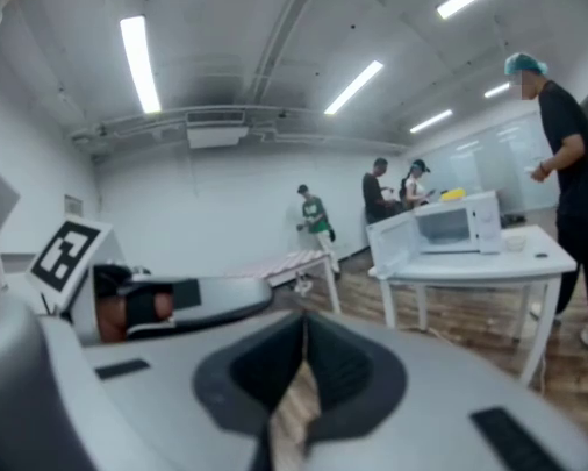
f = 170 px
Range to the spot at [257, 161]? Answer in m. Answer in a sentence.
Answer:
The depth is 3.36m.
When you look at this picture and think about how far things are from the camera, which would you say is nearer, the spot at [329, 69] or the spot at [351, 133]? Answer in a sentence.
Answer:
The spot at [329, 69] is nearer.
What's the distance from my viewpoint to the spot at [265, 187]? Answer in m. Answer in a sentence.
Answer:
The camera is 3.41m from the spot at [265, 187].
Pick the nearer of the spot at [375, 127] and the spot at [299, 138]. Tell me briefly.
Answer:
the spot at [299, 138]
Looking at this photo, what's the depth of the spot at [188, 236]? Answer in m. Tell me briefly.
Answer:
Close to 2.83m.
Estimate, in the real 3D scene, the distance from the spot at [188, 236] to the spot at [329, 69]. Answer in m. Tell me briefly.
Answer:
Roughly 3.94m.
